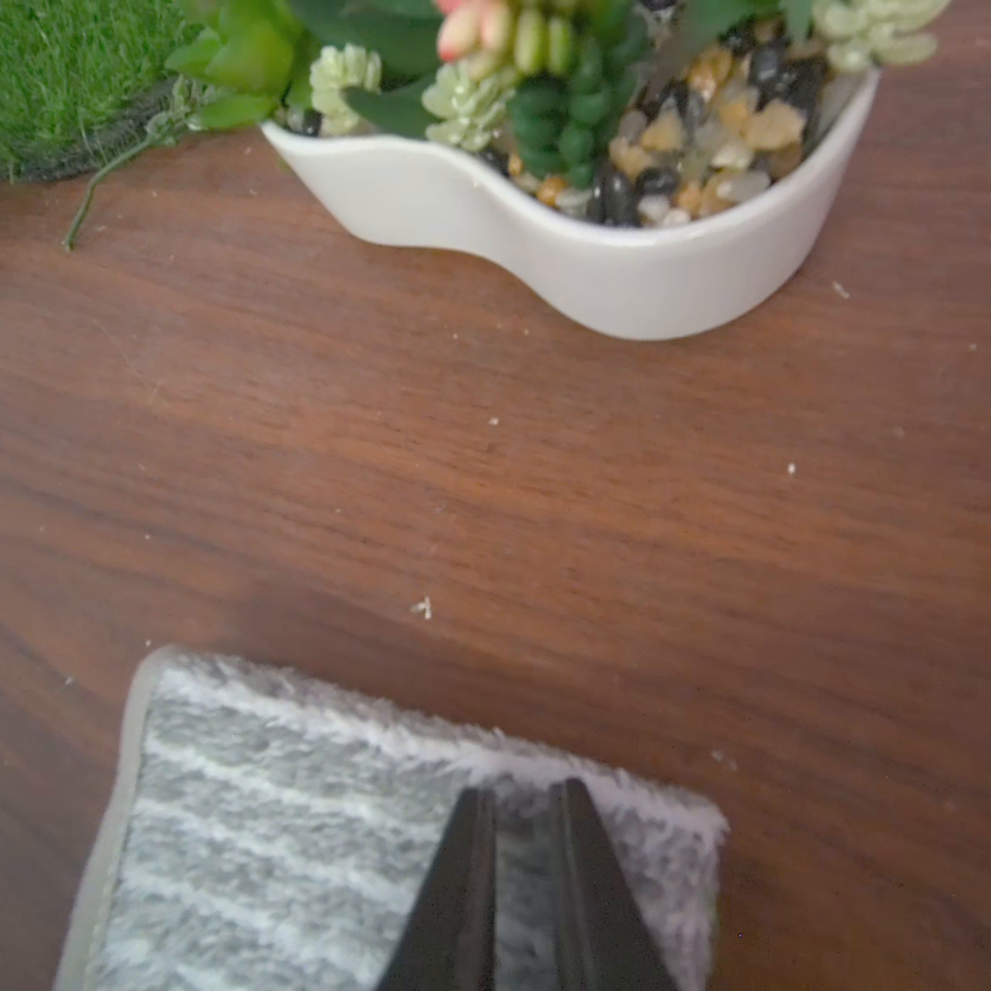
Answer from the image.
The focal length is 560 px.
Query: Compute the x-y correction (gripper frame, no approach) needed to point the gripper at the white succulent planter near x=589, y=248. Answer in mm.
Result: Move the gripper 18 millimeters to the right and 80 millimeters up.
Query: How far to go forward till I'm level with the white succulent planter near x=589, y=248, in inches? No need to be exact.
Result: It's 2 inches.
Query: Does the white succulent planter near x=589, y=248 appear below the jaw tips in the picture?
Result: No.
